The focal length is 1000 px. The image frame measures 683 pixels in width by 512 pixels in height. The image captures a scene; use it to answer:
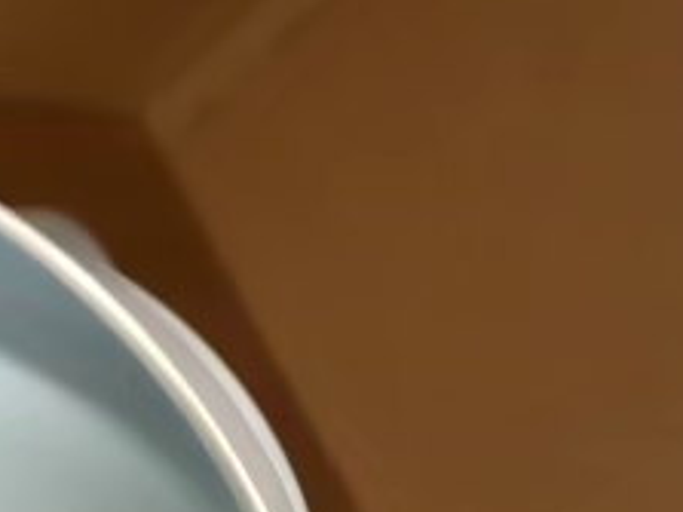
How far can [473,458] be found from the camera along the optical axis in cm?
55.3

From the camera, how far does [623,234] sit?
0.51 metres

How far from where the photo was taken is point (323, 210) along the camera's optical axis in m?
0.60

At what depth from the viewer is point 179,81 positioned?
0.64 meters

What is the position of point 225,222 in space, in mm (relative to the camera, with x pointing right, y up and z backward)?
(-75, 21, -640)

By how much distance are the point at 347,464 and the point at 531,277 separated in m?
0.16

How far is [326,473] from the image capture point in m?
0.59

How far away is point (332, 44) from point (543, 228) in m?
0.17

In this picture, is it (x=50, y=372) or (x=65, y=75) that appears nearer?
(x=50, y=372)

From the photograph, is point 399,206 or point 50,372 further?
point 399,206

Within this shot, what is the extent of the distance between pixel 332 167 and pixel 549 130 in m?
0.14

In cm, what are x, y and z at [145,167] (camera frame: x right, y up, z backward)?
(-12.6, 5.6, -64.3)

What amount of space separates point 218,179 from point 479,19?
0.20 metres

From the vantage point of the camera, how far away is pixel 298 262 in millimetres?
613

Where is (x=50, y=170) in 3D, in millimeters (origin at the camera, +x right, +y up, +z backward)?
(-168, 49, -575)

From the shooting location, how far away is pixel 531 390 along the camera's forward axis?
0.53 meters

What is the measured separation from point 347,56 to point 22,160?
196 millimetres

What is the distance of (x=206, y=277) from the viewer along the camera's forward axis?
62.3 centimetres

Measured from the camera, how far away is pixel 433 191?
564 mm

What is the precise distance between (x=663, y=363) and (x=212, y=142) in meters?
0.31
